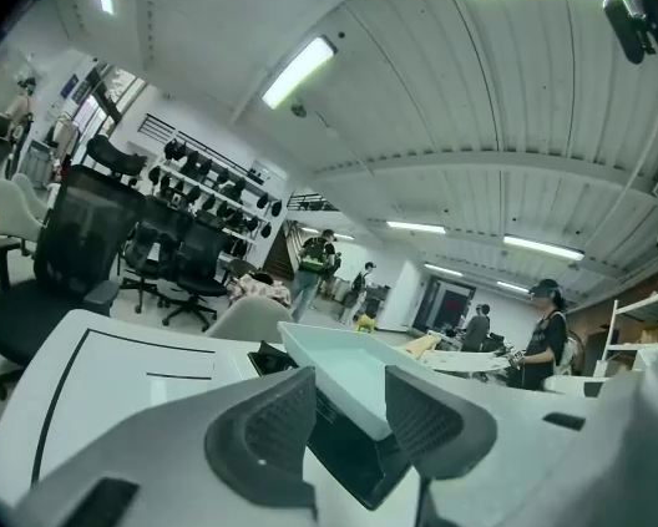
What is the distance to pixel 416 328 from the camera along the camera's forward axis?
16.531 ft

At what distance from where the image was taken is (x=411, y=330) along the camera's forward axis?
5.091 m

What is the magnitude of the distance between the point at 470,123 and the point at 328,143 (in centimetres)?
201.8

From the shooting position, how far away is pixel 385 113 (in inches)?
68.73

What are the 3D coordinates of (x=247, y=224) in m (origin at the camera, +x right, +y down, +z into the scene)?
(-1.252, -0.598, 2.791)

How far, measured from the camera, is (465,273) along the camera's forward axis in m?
4.184

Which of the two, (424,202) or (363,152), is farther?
(424,202)

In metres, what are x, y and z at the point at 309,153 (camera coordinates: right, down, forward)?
(-0.378, -2.003, 3.211)

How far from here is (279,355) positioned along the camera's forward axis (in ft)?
0.693

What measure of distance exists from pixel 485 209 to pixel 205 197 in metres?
4.084

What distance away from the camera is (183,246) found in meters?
1.670

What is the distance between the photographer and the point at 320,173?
3.623 m

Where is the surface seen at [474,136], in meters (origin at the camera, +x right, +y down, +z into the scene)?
(1.437, -1.346, 1.404)

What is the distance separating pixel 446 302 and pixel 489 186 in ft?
12.596

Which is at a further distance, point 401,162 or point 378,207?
point 378,207

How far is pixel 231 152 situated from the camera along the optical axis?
6416 millimetres

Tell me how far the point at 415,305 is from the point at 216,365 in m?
5.739

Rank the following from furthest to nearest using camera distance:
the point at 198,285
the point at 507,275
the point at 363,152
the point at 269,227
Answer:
1. the point at 507,275
2. the point at 269,227
3. the point at 363,152
4. the point at 198,285

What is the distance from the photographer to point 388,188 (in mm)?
3200

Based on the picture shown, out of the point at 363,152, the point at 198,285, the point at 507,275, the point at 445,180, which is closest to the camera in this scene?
the point at 198,285

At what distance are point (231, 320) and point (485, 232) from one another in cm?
397.9

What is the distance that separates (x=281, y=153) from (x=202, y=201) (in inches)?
69.52
